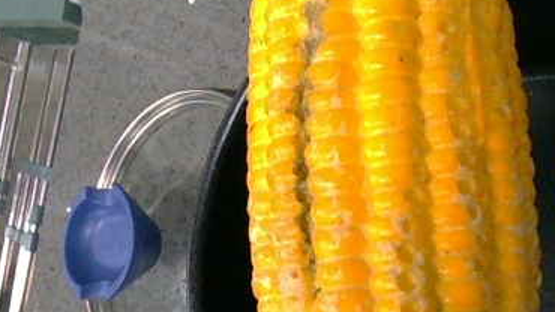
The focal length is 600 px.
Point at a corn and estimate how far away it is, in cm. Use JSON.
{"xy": [384, 168], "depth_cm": 7.9}
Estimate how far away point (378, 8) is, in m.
0.082
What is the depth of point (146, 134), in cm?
36.2
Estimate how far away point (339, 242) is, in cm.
7.9
